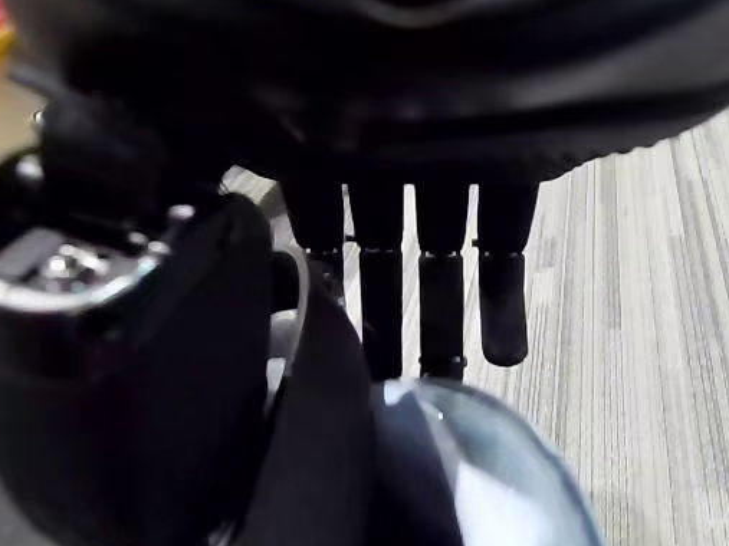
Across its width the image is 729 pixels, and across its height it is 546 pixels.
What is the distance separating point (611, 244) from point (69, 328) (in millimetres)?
857

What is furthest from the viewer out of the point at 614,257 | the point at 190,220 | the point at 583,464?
the point at 614,257

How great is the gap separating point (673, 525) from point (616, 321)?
0.289m

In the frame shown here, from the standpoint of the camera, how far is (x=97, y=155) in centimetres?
4.4

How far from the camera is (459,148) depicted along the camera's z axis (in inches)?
3.03

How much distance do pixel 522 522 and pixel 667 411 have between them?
57.3 centimetres

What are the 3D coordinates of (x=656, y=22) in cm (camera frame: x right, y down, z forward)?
(3.2, -2.7, 4.7)

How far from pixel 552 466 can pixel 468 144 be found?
111mm

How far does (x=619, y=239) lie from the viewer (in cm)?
75.7

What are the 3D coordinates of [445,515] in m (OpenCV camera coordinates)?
(0.017, 0.051, 0.088)

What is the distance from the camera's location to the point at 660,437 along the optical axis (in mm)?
535

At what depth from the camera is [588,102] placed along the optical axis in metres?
0.066

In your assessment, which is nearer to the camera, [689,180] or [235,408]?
[235,408]

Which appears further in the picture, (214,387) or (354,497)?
(354,497)

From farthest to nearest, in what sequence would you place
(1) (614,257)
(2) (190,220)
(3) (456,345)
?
(1) (614,257) → (3) (456,345) → (2) (190,220)

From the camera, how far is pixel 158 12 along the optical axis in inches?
1.66

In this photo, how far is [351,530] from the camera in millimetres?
71

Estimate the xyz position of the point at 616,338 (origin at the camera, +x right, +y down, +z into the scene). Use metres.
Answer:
(0.384, 0.101, 0.648)

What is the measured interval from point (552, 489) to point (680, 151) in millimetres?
921

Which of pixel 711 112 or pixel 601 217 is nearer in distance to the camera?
pixel 711 112

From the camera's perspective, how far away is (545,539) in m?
0.111

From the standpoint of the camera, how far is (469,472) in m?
0.104

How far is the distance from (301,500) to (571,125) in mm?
72
